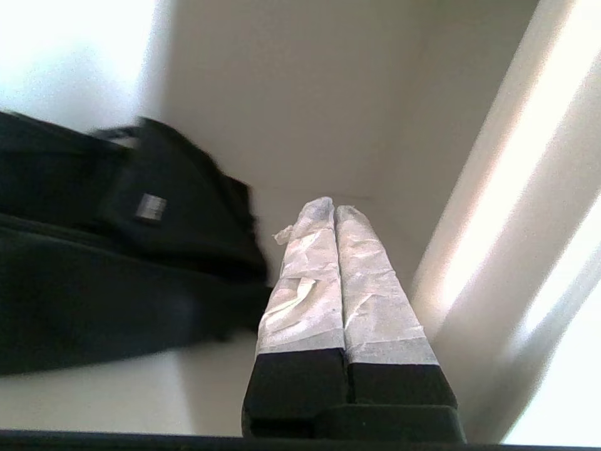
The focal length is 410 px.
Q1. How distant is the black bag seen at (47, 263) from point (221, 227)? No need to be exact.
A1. 163mm.

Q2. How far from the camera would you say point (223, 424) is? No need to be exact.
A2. 299mm.

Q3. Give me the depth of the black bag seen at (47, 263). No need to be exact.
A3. 301mm.

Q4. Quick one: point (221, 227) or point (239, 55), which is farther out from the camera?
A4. Point (239, 55).

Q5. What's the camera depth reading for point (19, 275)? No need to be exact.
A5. 296mm.

